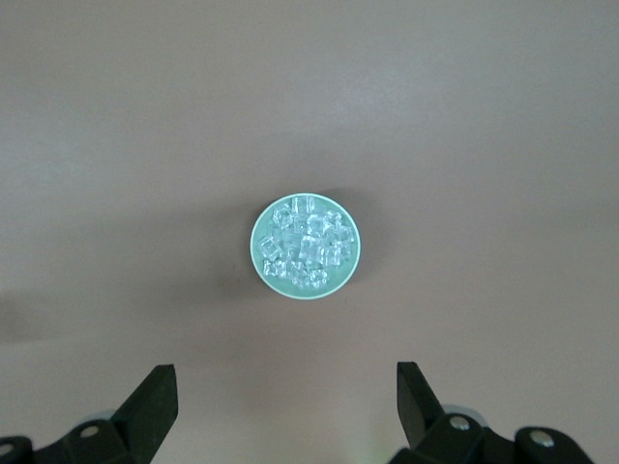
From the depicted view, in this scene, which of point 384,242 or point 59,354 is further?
point 59,354

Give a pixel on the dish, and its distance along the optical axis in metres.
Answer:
[305,246], 0.468 metres

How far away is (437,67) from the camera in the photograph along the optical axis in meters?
0.45

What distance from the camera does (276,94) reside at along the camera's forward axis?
0.46m

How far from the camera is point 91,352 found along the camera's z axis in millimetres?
552

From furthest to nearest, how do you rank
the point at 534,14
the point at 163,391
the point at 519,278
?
the point at 519,278 > the point at 534,14 > the point at 163,391

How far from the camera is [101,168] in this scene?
0.49 metres

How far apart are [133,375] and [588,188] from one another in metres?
0.69

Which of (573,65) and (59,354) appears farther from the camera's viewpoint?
(59,354)

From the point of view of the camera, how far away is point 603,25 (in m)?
0.44

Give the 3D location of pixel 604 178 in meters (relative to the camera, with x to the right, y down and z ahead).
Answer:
(0.380, -0.072, 0.482)

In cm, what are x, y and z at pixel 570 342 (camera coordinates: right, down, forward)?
(37.5, 15.9, 53.8)

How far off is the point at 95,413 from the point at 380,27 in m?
0.69

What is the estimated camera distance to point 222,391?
56.4cm

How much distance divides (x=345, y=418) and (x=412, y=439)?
48.9 cm

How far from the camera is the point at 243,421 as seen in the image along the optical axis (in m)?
0.58

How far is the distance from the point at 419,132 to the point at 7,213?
559 millimetres

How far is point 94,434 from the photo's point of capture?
0.10 meters
